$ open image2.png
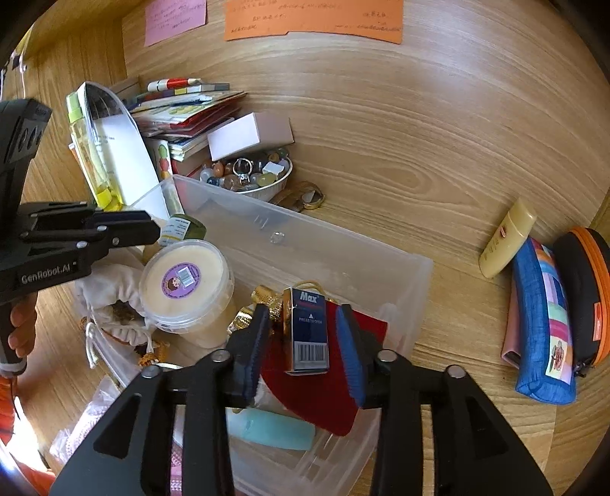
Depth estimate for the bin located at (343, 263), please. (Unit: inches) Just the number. 7.0
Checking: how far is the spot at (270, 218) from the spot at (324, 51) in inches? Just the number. 7.5
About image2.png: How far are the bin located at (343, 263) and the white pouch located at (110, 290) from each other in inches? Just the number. 6.6
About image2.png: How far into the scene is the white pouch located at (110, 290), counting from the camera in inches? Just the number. 4.4
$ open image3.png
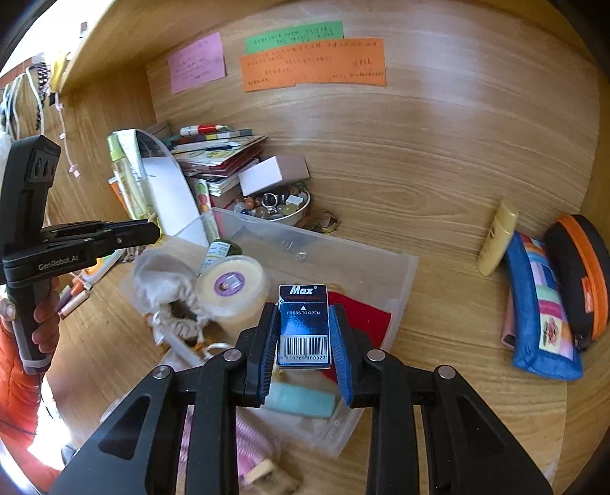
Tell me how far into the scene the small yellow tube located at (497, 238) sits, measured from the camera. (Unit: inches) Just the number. 8.4
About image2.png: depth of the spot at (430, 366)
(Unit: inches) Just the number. 6.5
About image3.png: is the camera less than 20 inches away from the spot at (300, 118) yes
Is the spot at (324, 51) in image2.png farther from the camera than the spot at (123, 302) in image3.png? no
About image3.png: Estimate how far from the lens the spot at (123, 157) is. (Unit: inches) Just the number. 11.1
